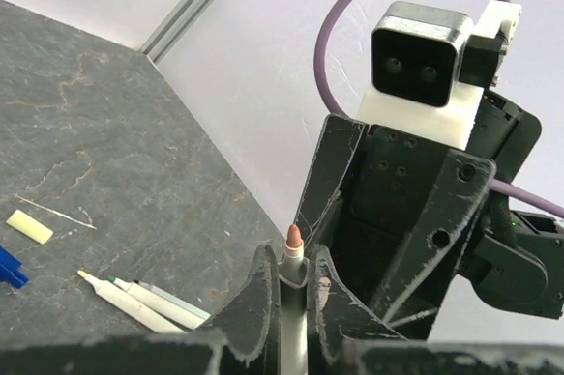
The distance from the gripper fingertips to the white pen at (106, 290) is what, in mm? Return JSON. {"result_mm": 244}
